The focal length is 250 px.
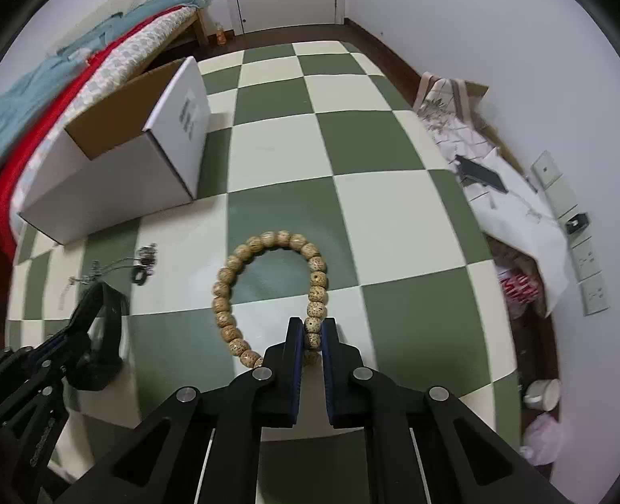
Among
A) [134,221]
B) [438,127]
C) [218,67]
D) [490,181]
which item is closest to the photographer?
[134,221]

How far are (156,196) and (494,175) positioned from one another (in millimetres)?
697

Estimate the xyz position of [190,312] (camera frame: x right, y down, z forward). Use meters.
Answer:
(-0.073, 0.036, 0.135)

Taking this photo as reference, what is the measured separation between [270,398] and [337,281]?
3.32 inches

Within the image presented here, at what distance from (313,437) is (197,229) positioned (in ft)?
0.492

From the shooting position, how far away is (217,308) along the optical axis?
0.433 ft

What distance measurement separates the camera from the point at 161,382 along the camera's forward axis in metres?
0.117

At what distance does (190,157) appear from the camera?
0.160 meters

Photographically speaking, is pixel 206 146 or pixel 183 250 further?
pixel 206 146

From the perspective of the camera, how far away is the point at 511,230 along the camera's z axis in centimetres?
37.5

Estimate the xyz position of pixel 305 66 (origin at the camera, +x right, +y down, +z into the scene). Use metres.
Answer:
(-0.006, -0.236, 0.249)

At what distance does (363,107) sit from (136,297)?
252mm

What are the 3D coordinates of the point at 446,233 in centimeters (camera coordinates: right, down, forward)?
(9.4, -1.3, 15.2)

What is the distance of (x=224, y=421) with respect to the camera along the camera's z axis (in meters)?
0.051

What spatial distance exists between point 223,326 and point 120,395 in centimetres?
10.1

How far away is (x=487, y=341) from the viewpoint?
0.121m

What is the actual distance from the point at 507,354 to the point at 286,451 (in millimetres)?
153

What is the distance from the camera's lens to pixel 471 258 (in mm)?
144

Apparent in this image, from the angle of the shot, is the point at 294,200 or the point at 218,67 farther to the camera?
the point at 218,67

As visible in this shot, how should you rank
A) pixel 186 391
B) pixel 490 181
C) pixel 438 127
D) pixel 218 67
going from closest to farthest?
pixel 186 391, pixel 218 67, pixel 490 181, pixel 438 127

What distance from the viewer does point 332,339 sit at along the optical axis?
3.79 inches

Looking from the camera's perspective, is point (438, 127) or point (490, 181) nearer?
point (490, 181)

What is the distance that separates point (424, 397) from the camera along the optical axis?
0.200ft
